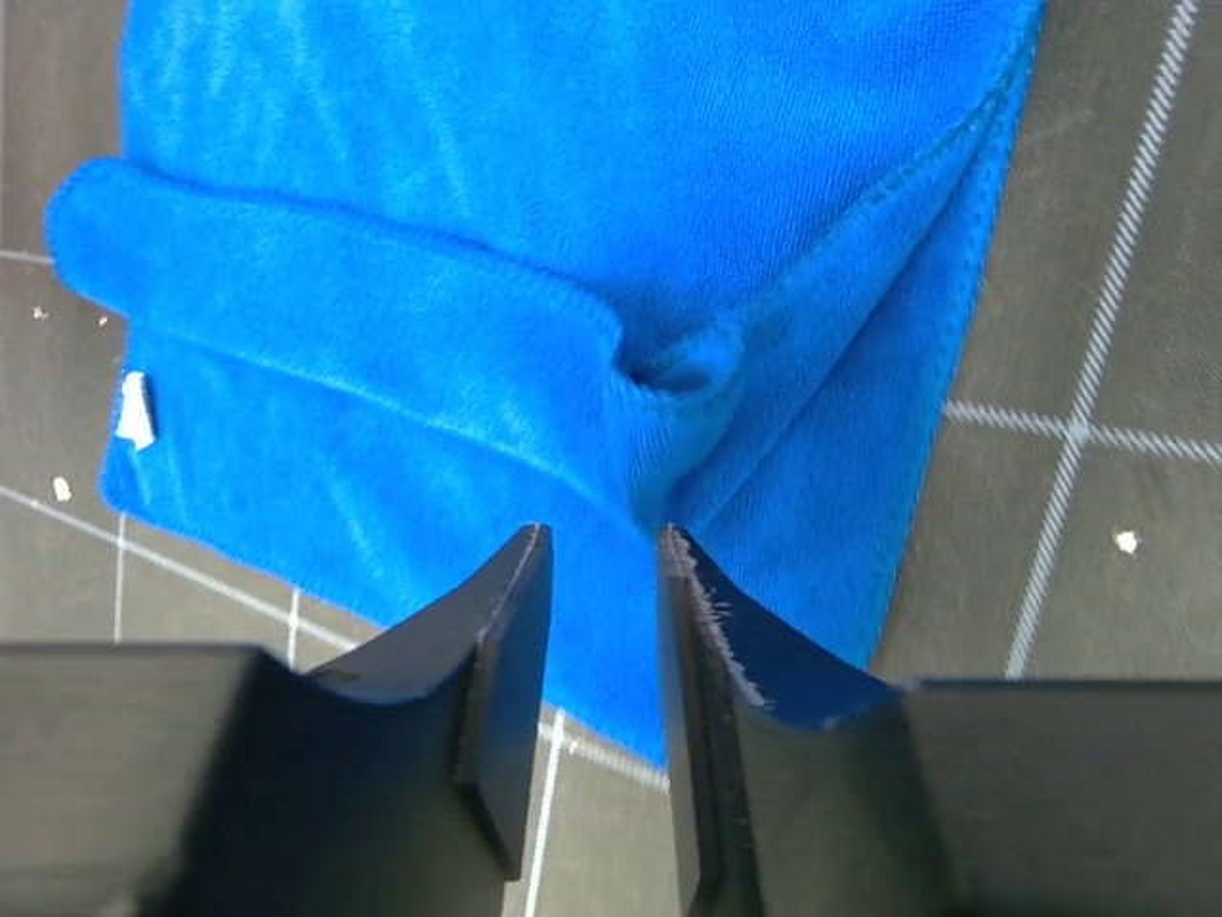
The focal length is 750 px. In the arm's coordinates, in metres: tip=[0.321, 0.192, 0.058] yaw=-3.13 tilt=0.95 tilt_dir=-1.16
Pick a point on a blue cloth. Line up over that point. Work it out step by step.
Blue cloth: pixel (596, 268)
Spot straight below the gripper: (658, 532)
Gap right in the picture ≈ -0.021 m
Gap up in the picture ≈ 0.064 m
Picture right, in the arm's axes = (cos(yaw), sin(yaw)) = (cos(-3.13), sin(-3.13)) = (-1.000, -0.012)
Picture up, in the arm's axes = (-sin(yaw), cos(yaw)) = (0.012, -1.000)
Move = gap right × picture right + gap up × picture up = -0.021 × (-1.000, -0.012) + 0.064 × (0.012, -1.000) = (0.022, -0.064) m
Goal = tip + move = (0.321, 0.192) + (0.022, -0.064) = (0.343, 0.128) m
Length of the move = √(0.022² + (-0.064)²) = 0.068 m
Lined up before the move (within 0.02 m)? 0.068 ≥ 0.02, so no
